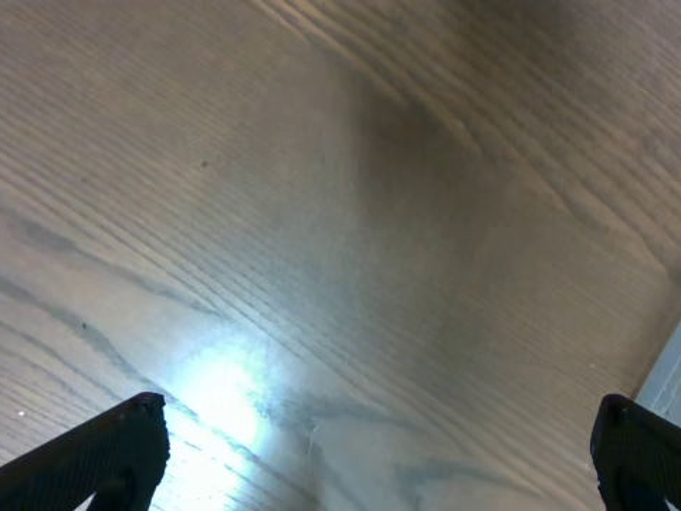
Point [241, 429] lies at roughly 313 millimeters from the camera.
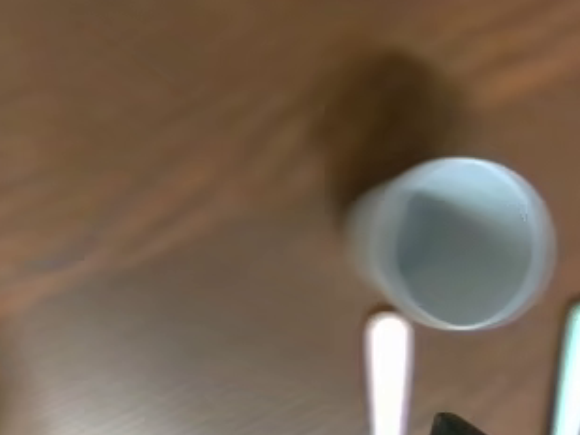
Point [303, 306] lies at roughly 355 millimeters from the camera.
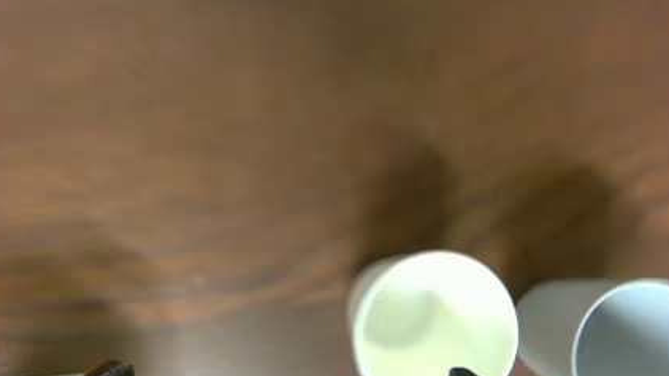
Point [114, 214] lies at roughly 297 millimeters from the camera.
